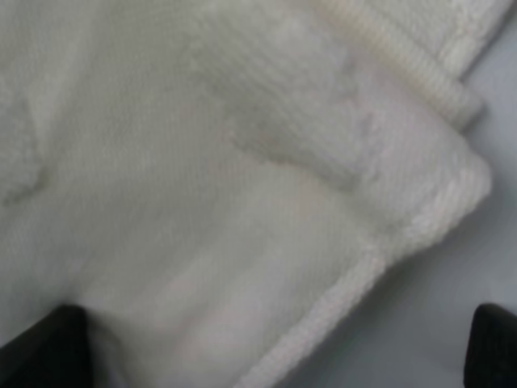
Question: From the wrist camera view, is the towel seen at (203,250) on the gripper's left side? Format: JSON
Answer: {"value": true}

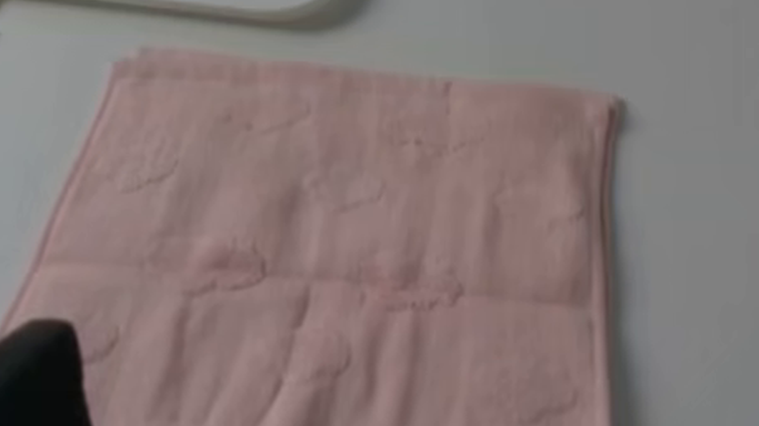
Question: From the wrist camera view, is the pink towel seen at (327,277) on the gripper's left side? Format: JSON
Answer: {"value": true}

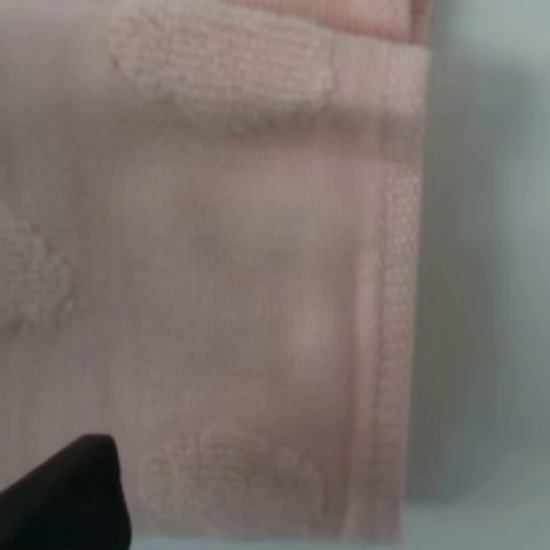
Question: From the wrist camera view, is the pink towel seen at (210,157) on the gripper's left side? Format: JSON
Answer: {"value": true}

